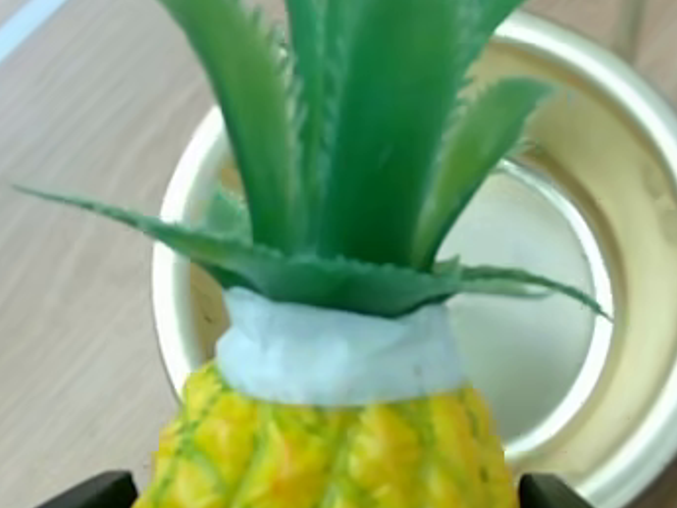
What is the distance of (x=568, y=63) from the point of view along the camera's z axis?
23.0 cm

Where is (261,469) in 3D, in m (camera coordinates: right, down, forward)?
(-0.009, 0.026, 0.090)

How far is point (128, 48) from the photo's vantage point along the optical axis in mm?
345

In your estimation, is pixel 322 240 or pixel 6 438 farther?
pixel 6 438

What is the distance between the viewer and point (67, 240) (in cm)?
32.6

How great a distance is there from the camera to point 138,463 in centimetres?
29.7

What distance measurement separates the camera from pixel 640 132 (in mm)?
230

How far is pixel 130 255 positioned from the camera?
32.0 cm

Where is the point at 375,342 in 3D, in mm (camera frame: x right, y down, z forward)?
(5, 11, 95)

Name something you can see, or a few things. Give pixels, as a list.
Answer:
- pot (666, 285)

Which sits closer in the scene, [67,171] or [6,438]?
[6,438]

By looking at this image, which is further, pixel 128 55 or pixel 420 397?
pixel 128 55

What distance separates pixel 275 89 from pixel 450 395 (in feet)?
0.15

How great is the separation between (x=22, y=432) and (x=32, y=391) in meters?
0.02

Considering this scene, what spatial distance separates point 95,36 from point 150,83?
0.115ft

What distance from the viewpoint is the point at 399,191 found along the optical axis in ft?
0.30

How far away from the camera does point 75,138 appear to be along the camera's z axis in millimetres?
337

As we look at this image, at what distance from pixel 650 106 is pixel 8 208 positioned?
0.843 feet
